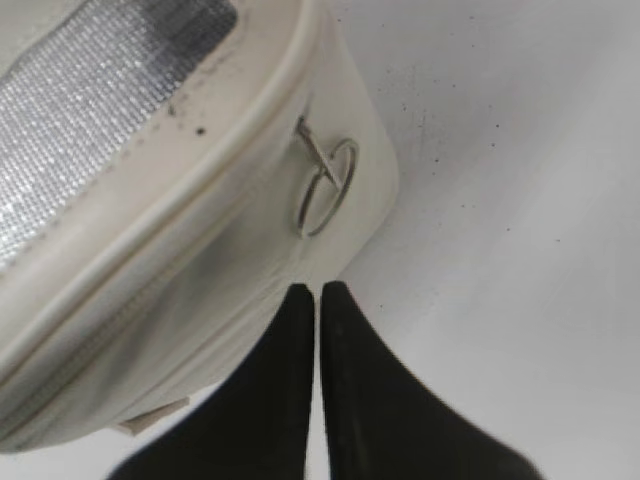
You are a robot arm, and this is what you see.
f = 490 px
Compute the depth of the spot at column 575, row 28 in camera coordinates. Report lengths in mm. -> 205
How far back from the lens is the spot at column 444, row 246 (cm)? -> 20.1
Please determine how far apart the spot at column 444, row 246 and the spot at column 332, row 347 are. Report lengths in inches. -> 4.9
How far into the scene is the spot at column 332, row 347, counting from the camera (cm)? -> 8.9
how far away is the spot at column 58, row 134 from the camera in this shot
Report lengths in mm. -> 91
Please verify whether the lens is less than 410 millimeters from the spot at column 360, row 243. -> Yes.
